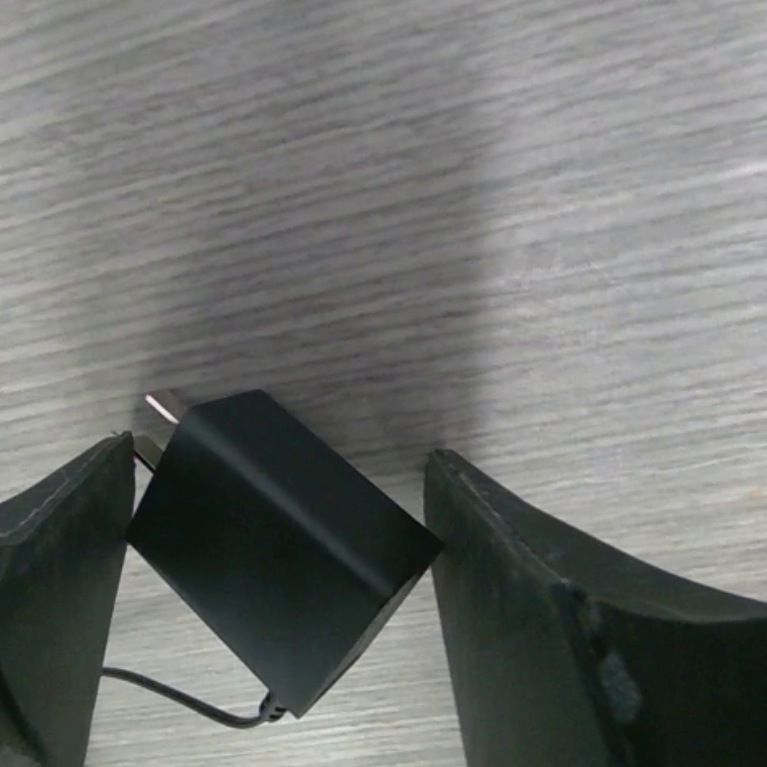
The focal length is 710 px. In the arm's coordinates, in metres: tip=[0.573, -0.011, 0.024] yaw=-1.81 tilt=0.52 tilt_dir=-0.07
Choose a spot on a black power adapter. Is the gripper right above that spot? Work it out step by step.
Black power adapter: at (285, 547)
Going straight down, the gripper lands at: (277, 458)
Error right in the picture ≈ 0.005 m
Error up in the picture ≈ -0.002 m
Picture right, in the arm's axes = (cos(yaw), sin(yaw)) = (cos(-1.81), sin(-1.81)) = (-0.237, -0.972)
Picture up, in the arm's axes = (-sin(yaw), cos(yaw)) = (0.972, -0.237)
Move = error right · picture right + error up · picture up = 0.005 · (-0.237, -0.972) + (-0.002) · (0.972, -0.237) = (-0.003, -0.004) m
Target = tip + move = (0.573, -0.011) + (-0.003, -0.004) = (0.570, -0.015) m
Length of the move = √((-0.003)² + (-0.004)²) = 0.005 m
Lined up (within 0.02 m)? 0.005 < 0.02, so yes
